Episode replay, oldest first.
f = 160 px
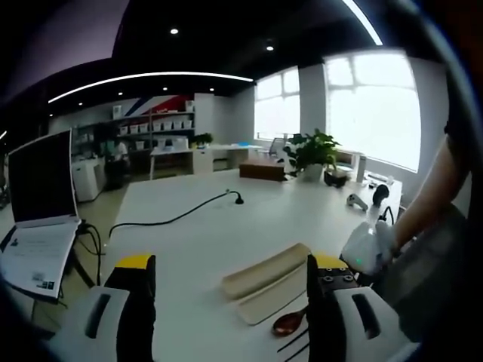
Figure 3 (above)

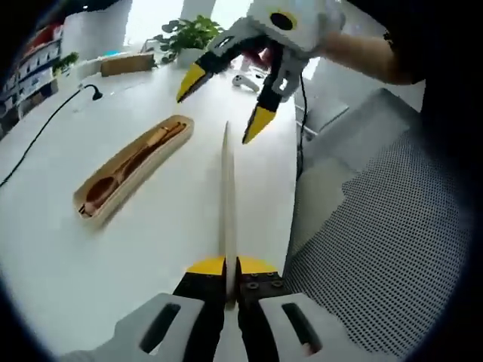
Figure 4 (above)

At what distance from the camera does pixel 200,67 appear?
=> about 14.1 cm
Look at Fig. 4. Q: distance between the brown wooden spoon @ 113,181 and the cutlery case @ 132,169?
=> about 3.1 cm
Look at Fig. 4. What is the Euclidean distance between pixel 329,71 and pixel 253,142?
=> about 151.8 cm
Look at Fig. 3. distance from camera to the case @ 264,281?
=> about 29.4 cm
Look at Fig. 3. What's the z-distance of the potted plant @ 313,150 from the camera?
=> about 98.7 cm
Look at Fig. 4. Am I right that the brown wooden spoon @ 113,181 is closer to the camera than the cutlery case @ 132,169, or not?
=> yes
